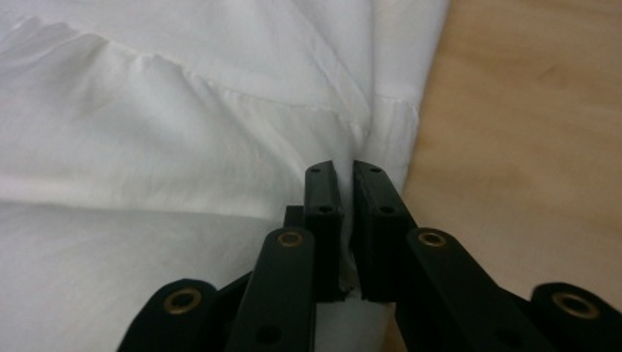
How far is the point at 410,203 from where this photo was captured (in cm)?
11.5

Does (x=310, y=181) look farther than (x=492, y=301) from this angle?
Yes

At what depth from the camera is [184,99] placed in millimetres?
139

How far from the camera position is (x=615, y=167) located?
0.387 ft

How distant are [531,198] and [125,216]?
0.488ft

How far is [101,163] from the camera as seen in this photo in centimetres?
12.4

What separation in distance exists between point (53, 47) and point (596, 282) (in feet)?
0.84

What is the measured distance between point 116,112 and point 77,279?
0.232 ft

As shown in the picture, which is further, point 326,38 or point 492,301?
point 326,38

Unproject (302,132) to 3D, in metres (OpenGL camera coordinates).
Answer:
(-0.003, 0.016, -0.121)

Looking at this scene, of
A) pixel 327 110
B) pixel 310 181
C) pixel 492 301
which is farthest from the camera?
pixel 327 110

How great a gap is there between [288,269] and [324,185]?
0.104ft

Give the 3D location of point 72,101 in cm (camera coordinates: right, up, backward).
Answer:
(-10.9, 3.4, -14.5)

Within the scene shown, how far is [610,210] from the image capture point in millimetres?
110

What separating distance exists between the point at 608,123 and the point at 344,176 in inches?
4.52

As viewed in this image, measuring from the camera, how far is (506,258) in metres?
0.10

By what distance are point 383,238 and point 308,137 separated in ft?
0.19

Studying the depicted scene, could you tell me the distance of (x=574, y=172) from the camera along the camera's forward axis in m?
0.12

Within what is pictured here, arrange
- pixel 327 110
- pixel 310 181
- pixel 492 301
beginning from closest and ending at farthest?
pixel 492 301, pixel 310 181, pixel 327 110

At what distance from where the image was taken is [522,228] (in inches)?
4.26

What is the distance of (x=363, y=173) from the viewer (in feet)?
0.30

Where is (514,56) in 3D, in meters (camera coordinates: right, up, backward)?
(0.094, 0.055, -0.147)
